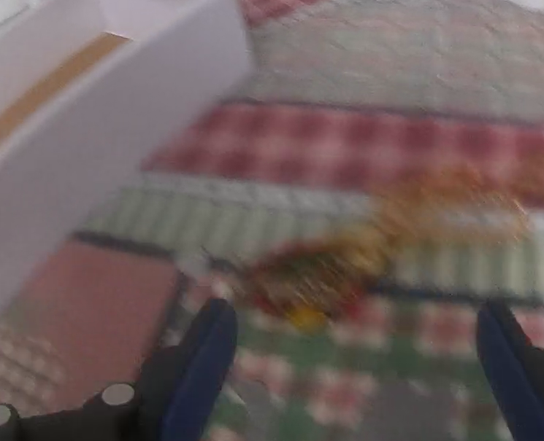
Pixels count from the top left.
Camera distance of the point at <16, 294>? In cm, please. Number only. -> 32.2
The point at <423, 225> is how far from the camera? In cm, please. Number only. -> 27.4
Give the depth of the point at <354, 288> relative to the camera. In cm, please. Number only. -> 25.6
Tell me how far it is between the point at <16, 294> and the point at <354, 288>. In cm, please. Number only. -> 26.8
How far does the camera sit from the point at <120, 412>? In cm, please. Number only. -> 7.6
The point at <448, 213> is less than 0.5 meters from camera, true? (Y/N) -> Y
